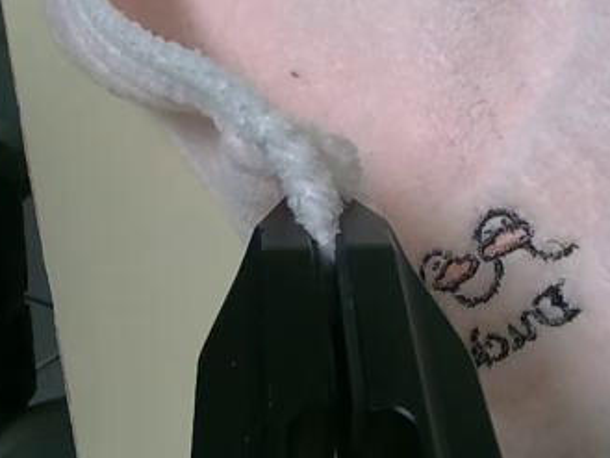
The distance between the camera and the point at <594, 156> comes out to 16.6 centimeters.
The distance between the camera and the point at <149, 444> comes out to 19.7 centimeters.
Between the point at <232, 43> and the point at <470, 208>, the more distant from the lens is the point at <232, 43>.
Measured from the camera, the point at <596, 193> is 16.5 centimeters away.
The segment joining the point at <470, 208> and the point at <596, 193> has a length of 2.9 centimeters.
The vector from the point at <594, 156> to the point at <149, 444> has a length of 13.3 centimeters.
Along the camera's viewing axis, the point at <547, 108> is 17.5 centimeters out.
